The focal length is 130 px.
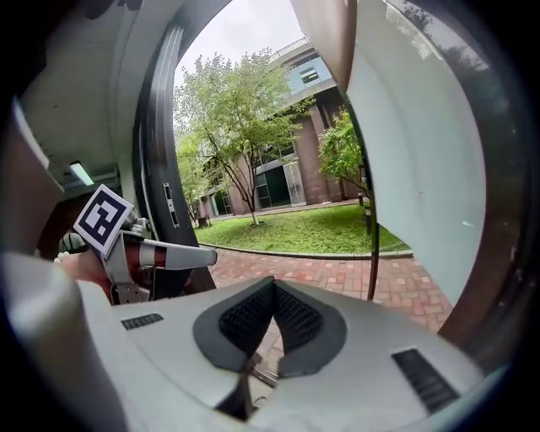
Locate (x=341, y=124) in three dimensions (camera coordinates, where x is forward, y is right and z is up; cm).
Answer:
(246.5, 174.3, 217.0)

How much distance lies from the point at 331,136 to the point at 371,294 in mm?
3142

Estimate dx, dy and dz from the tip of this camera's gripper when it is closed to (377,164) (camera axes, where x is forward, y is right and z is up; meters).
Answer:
(0.376, 0.532, 0.293)

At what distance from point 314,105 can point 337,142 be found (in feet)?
13.698

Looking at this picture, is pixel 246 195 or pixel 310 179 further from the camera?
pixel 310 179

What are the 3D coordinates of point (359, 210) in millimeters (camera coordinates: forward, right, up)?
(3347, 2685, 86)

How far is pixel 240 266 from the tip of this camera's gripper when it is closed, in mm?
2337

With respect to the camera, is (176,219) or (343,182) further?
(343,182)

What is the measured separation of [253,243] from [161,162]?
9.525 ft

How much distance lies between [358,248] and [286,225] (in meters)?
2.383

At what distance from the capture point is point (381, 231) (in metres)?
1.811

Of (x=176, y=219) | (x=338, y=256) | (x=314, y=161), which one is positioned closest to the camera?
(x=176, y=219)

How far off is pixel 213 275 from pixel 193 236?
2.017 meters

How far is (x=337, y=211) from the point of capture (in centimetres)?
398.7

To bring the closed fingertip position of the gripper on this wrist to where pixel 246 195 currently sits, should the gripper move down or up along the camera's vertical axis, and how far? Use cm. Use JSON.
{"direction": "up", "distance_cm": 72.5}

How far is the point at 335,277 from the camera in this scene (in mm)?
1311

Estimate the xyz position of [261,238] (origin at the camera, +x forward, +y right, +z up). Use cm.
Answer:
(332.7, -23.1, -66.9)

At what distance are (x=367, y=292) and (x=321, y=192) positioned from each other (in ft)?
18.879

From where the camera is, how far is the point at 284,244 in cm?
261.6

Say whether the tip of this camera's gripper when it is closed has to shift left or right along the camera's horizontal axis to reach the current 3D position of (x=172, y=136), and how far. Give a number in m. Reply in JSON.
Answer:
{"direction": "left", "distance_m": 0.375}

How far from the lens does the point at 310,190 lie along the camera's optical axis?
650.4 centimetres

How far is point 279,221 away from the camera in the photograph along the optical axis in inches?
181.45

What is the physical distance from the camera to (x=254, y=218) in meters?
4.879

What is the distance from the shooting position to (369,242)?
168.9cm

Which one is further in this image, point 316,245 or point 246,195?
point 246,195

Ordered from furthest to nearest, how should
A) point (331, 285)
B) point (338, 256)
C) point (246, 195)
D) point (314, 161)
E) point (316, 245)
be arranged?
point (314, 161)
point (246, 195)
point (316, 245)
point (338, 256)
point (331, 285)

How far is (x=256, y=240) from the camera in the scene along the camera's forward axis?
321.4 centimetres
